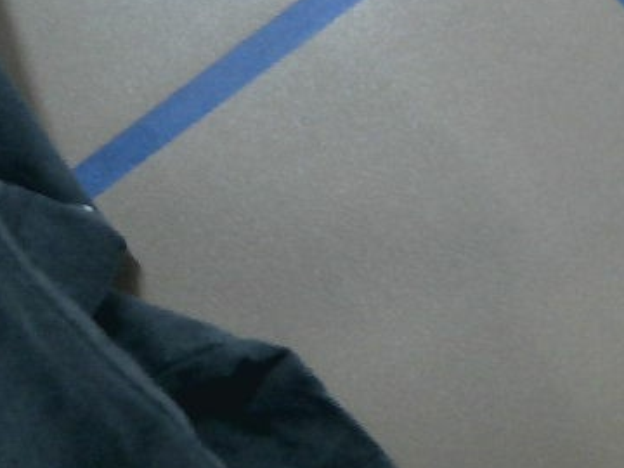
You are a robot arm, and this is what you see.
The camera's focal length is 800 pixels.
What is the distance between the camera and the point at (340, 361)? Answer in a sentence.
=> I'd estimate 17.4 cm.
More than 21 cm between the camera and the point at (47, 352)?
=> No
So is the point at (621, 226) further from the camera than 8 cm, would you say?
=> Yes
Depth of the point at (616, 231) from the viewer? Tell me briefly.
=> Maybe 17.0 cm.
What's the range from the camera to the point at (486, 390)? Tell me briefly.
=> 16.7 cm from the camera.
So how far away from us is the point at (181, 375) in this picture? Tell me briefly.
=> Approximately 17.3 cm.
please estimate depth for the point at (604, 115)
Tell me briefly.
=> 17.6 cm, roughly.
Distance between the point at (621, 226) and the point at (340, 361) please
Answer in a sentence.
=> My estimate is 6.5 cm.
